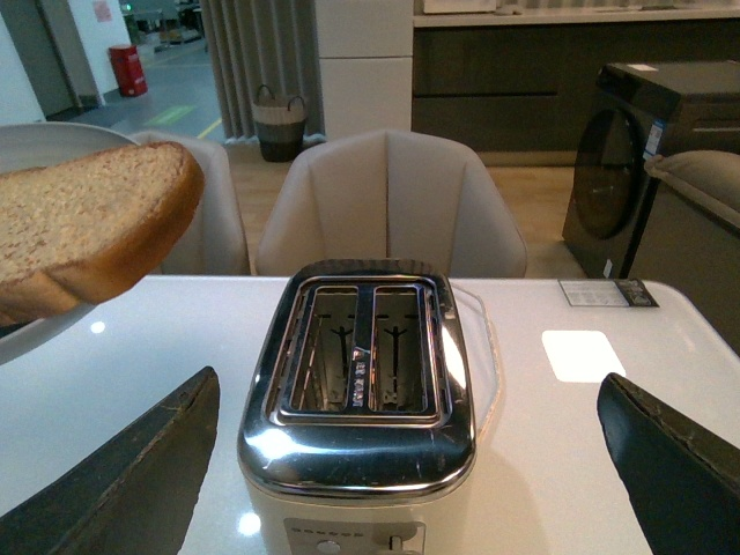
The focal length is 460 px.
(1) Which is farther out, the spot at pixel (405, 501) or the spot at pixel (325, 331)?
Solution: The spot at pixel (325, 331).
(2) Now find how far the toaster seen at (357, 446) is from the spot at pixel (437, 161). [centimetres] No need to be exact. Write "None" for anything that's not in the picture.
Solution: 71 centimeters.
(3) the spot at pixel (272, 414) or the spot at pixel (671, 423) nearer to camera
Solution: The spot at pixel (671, 423).
